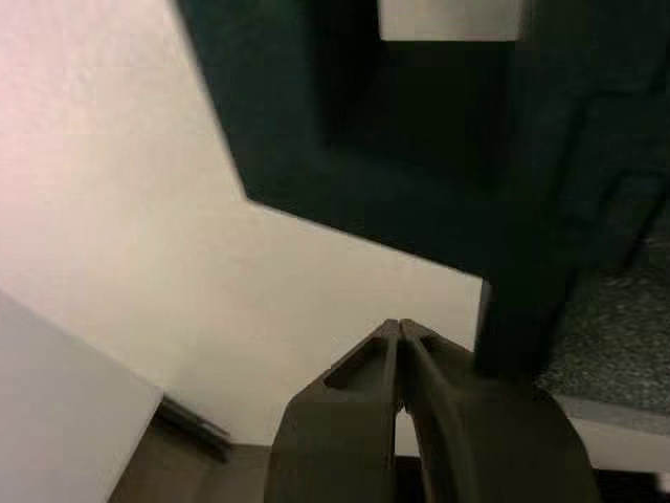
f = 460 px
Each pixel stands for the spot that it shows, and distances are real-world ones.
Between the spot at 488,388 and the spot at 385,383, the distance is 0.8 in.
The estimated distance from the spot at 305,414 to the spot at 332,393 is 0.3 in.
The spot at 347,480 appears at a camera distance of 2.7 in.
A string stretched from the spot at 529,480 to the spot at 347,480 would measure 1.1 in.
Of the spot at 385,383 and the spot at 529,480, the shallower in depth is the spot at 529,480.
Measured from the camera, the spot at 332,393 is 3.4 in away.
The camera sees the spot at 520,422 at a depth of 2.8 in.
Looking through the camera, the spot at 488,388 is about 3.3 in away.
